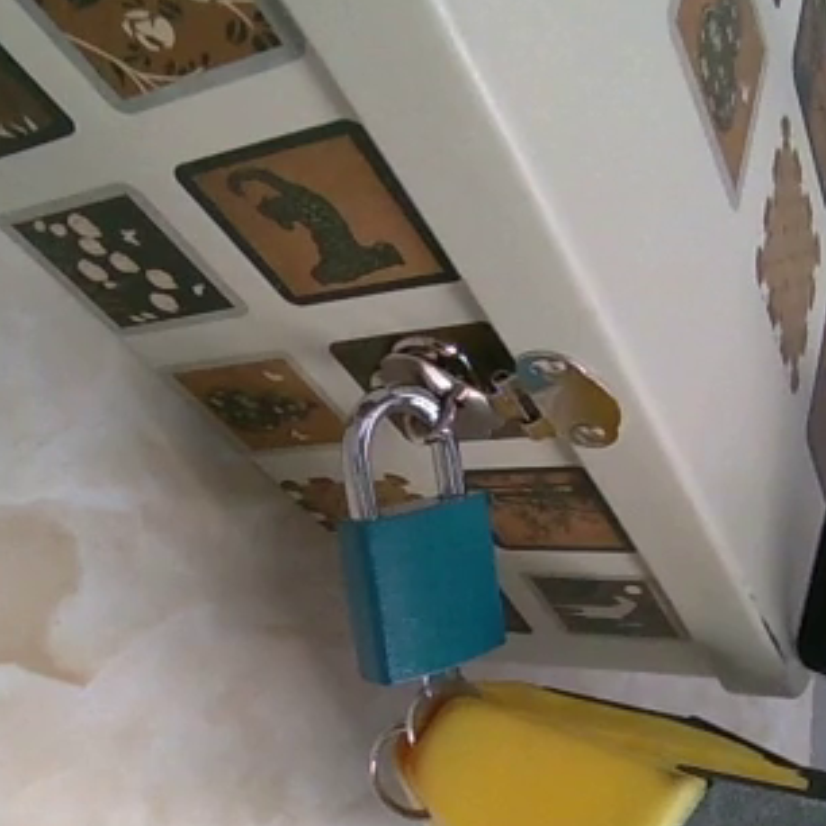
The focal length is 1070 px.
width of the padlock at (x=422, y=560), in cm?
2.2 cm
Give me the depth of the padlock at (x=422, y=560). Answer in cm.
15.6 cm
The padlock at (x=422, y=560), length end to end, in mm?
42 mm
